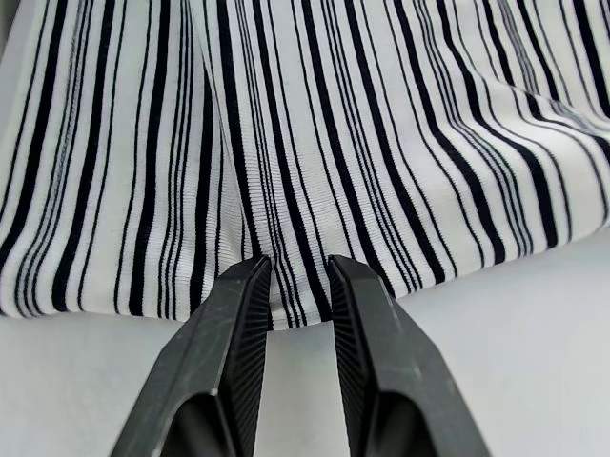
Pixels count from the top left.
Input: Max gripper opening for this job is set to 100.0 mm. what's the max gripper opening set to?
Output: 100.0 mm
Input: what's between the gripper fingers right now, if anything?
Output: edge of the striped fabric, not clearly gripped
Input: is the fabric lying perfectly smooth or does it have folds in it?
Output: it has folds
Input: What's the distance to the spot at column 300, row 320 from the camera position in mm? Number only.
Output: 104
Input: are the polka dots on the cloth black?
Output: no dots, it has black stripes
